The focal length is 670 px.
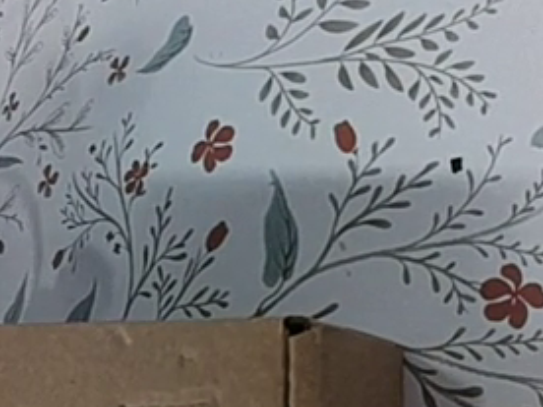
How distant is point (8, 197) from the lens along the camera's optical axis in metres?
0.28

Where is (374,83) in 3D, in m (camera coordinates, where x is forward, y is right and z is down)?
(0.175, 0.027, -0.032)

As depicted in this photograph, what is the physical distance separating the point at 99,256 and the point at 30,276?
4.6cm

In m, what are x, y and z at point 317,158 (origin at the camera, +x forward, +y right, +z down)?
(0.181, 0.012, -0.012)

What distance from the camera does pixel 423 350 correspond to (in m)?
0.15

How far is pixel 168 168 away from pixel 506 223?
0.378ft

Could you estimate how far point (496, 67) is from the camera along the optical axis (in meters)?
0.15

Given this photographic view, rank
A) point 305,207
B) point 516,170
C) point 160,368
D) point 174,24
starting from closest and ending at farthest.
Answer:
point 160,368, point 516,170, point 305,207, point 174,24

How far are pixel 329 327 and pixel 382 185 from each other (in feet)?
0.23

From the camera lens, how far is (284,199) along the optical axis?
0.606ft

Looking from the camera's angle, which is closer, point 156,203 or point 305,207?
point 305,207

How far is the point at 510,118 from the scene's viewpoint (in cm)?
14.9

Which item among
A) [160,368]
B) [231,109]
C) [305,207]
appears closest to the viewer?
[160,368]

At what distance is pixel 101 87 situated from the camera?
0.26 metres

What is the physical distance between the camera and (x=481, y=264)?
145mm

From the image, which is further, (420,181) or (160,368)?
(420,181)

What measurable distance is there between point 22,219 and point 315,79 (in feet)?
0.49

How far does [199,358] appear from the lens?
0.345 ft

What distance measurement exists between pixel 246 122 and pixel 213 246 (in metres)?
0.04

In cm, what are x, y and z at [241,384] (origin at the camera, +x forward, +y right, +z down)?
(10.1, -0.5, 2.8)

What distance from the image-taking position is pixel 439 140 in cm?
15.9

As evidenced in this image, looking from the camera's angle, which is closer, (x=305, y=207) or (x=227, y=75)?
(x=305, y=207)

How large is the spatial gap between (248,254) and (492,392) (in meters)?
0.08
